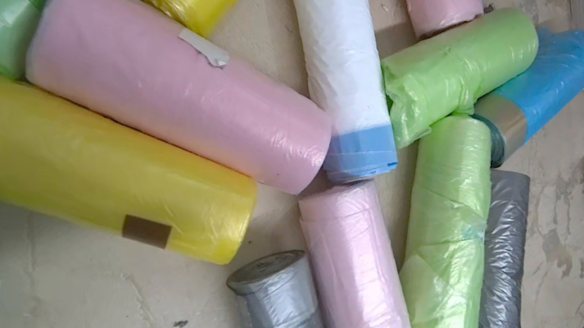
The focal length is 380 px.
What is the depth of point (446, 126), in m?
0.25
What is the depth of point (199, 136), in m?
0.18
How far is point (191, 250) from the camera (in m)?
0.18
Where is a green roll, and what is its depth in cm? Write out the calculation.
Location: (438, 75)
Opposite edges: (440, 34), (474, 103)
Size in pixels = sqrt((474 - 440)**2 + (103 - 34)**2) = 77 px
True size ~ 4.8 cm
Distance from the camera = focal length * true size / size in pixels = 380 * 4.8 / 77 = 23.7 cm
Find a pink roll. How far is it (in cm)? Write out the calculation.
Location: (113, 56)
Opposite edges: (158, 138), (205, 40)
Size in pixels = sqrt((205 - 158)**2 + (138 - 40)**2) = 109 px
True size ~ 4.7 cm
Distance from the camera = focal length * true size / size in pixels = 380 * 4.7 / 109 = 16.4 cm
